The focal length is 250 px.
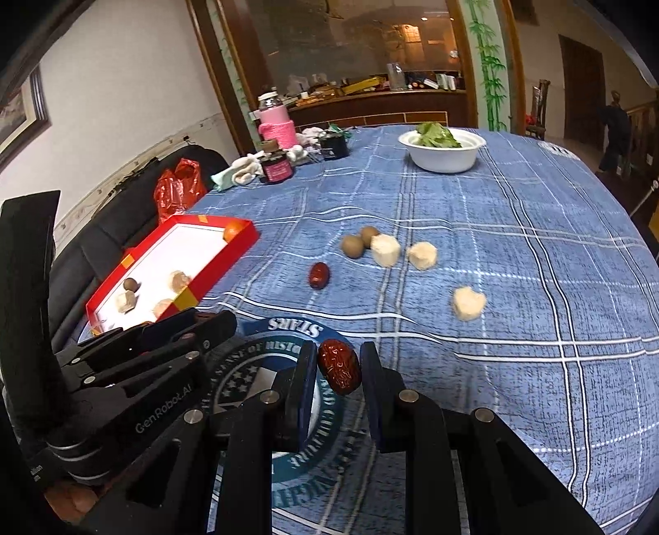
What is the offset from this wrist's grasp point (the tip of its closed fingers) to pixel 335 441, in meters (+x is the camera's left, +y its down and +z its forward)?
(0.002, 0.063, 0.007)

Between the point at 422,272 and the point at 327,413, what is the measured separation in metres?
0.143

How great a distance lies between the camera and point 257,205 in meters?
0.398

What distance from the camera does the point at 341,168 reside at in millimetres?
431

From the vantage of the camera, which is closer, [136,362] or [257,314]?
[136,362]

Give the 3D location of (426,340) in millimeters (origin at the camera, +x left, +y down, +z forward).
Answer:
(-62, 40, 164)

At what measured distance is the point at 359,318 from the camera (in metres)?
0.199

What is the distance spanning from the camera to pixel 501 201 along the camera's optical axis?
0.889ft

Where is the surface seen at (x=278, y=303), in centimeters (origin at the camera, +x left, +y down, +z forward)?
(5.4, 1.9, 23.4)

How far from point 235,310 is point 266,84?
5.513 feet

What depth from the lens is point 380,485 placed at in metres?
0.109

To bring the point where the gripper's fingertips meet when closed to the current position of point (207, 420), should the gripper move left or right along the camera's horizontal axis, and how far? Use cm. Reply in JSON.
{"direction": "left", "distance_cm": 4.1}

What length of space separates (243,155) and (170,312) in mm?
1738

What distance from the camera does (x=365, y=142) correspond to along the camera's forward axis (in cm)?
52.8

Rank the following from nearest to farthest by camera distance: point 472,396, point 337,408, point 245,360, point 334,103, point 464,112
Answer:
1. point 472,396
2. point 337,408
3. point 245,360
4. point 464,112
5. point 334,103

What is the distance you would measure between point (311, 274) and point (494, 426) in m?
0.197

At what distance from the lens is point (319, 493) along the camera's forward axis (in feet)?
0.367

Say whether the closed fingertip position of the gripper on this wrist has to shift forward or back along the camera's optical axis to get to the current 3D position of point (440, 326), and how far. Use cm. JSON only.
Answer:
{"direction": "forward", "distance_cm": 5.0}

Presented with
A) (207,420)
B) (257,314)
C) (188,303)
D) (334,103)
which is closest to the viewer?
(207,420)

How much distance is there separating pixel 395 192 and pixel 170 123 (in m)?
1.720

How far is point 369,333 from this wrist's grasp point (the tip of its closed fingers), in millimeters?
62

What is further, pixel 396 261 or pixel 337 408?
pixel 396 261

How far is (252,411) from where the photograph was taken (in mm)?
68

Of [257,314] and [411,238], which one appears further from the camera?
[411,238]

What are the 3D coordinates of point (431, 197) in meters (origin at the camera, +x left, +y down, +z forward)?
(-0.126, -0.113, 0.308)

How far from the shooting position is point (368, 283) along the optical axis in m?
0.224

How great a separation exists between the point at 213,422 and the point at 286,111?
634mm
